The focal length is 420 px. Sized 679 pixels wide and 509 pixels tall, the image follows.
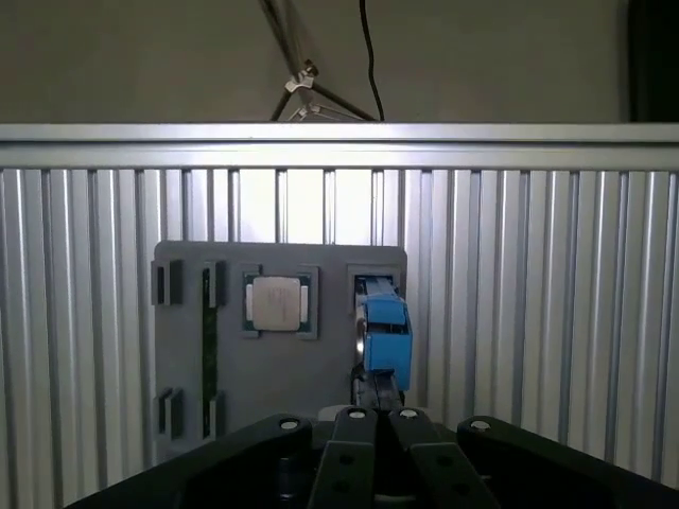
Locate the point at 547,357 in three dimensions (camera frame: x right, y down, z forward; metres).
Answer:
(0.174, 0.081, 0.348)

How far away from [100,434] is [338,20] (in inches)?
43.69

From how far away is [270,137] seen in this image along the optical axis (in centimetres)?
34.4

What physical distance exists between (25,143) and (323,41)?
3.050 ft

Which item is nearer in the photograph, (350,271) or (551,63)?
(350,271)

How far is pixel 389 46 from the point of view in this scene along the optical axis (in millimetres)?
1110

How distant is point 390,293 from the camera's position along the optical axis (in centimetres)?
22.0

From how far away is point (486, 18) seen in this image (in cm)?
110.3

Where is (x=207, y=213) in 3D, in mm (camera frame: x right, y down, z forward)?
(-109, -39, 347)

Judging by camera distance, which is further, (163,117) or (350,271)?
(163,117)

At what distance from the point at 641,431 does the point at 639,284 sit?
0.402 ft

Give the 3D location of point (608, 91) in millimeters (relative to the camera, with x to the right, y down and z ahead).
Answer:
(711, -446, 1096)

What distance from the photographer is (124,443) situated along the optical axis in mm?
355

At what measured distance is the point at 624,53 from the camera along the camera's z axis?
43.19 inches

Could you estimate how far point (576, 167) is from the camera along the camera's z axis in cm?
34.4

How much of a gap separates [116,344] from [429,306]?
264 millimetres

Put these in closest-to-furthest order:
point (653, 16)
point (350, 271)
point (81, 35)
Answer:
point (350, 271) < point (653, 16) < point (81, 35)

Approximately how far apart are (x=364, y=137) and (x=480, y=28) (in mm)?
986

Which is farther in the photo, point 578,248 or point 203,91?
point 203,91

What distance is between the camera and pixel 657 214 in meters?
0.343

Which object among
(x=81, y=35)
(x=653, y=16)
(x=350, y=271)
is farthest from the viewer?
(x=81, y=35)

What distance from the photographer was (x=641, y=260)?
1.131 feet

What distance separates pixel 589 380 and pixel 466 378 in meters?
0.103
